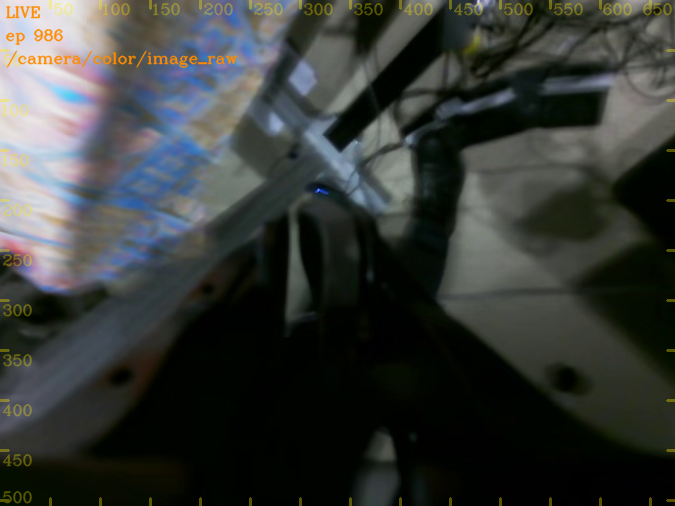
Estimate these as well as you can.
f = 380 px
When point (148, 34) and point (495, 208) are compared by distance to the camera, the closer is point (148, 34).
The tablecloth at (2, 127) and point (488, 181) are 797mm apart.
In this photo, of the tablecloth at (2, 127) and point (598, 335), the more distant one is point (598, 335).
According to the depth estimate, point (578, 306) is 877mm from the camera.
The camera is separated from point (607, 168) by 718mm.
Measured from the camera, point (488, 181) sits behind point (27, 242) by 490mm.
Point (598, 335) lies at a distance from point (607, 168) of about 395mm.
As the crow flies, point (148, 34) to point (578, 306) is 963mm.
